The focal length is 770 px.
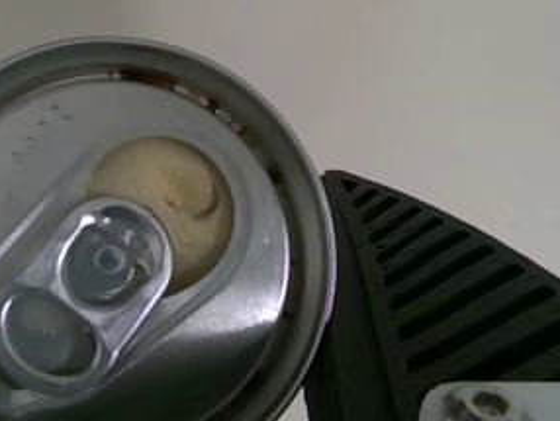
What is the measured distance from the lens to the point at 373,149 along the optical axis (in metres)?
0.26

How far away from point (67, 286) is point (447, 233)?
0.05m

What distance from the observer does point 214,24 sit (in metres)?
0.25

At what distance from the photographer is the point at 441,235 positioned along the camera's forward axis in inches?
4.22

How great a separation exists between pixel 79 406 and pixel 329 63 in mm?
184

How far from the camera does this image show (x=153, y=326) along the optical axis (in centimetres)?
9.8

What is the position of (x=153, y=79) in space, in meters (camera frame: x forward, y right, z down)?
(0.104, -0.018, -0.018)

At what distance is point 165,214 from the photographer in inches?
3.92

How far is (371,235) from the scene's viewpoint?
110mm

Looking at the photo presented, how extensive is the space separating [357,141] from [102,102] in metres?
0.17

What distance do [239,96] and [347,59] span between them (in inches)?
6.36

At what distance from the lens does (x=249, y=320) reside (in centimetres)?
10.1

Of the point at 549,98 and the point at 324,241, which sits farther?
the point at 549,98

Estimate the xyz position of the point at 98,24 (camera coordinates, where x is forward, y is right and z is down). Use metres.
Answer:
(0.240, -0.059, -0.060)

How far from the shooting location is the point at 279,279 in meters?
0.10

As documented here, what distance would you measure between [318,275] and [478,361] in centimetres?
2.4

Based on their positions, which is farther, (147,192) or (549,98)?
(549,98)

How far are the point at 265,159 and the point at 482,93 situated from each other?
184mm

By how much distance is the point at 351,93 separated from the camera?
261mm

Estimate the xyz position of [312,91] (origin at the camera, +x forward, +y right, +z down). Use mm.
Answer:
(257, 10, -40)
